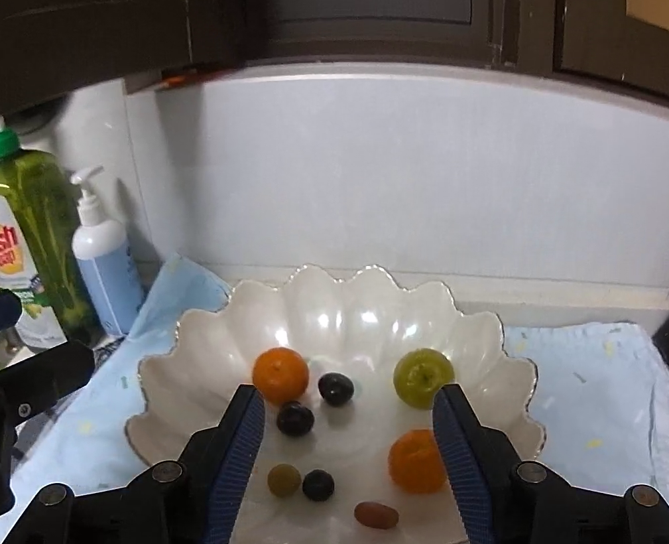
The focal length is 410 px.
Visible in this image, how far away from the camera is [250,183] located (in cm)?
36.7

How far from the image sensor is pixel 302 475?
26.5 cm

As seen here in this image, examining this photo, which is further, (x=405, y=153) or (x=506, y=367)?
(x=405, y=153)

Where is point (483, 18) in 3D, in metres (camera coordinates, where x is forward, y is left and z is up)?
(0.375, -0.165, 0.288)

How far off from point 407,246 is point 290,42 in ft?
0.885

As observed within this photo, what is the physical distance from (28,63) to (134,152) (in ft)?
0.662

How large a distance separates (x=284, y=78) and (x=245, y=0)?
7.62 inches

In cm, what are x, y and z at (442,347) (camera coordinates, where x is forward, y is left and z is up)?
(33.5, -9.2, -6.4)

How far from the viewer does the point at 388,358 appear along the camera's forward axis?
35.4cm

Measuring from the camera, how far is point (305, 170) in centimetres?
35.4

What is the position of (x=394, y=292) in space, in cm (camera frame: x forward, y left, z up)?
(37.1, -5.5, -1.8)

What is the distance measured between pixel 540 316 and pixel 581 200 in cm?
12.6

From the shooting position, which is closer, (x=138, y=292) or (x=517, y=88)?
(x=517, y=88)

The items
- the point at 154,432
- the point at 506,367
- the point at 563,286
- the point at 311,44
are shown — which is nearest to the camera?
the point at 154,432

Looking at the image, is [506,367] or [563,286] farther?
[563,286]

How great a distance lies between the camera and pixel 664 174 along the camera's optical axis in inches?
11.55

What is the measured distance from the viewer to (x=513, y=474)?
0.237 ft

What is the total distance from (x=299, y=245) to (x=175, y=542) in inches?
13.49

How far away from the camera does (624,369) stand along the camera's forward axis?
30.5 centimetres

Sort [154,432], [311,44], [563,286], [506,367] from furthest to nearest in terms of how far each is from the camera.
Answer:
[311,44] > [563,286] > [506,367] > [154,432]

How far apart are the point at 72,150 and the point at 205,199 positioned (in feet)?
0.569

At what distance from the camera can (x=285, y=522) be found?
227 millimetres

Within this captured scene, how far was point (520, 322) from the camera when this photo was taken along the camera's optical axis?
1.260 ft
